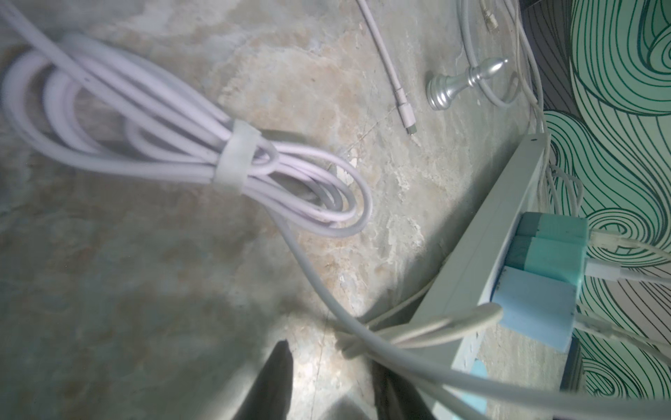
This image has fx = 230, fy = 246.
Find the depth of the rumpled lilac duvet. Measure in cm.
I can't find the rumpled lilac duvet in this picture.
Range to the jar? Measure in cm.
I can't tell, because I don't see any jar.
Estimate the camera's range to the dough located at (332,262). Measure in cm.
I can't spot any dough.
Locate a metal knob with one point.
(446,90)
